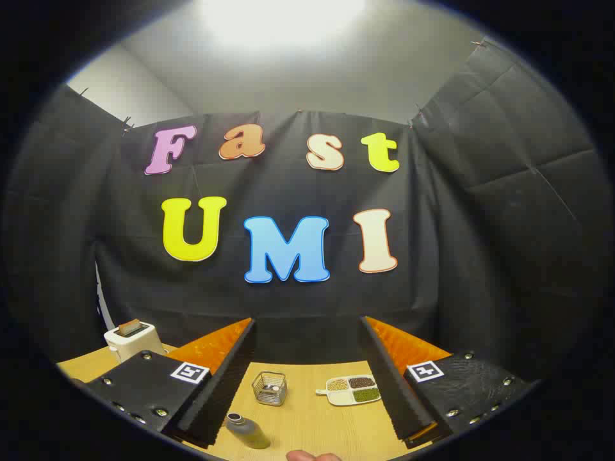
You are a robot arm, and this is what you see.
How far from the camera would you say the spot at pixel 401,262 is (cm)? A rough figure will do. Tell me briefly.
In camera coordinates, the spot at pixel 401,262 has a depth of 78 centimeters.
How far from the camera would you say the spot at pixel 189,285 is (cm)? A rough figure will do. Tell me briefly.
In camera coordinates, the spot at pixel 189,285 has a depth of 75 centimeters.
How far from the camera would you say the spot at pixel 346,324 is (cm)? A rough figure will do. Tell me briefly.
In camera coordinates, the spot at pixel 346,324 has a depth of 73 centimeters.
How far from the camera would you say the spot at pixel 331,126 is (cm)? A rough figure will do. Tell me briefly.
In camera coordinates, the spot at pixel 331,126 has a depth of 96 centimeters.
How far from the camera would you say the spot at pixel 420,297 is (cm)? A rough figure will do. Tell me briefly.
In camera coordinates, the spot at pixel 420,297 has a depth of 73 centimeters.
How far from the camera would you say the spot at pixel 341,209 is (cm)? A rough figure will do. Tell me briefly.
In camera coordinates, the spot at pixel 341,209 has a depth of 85 centimeters.
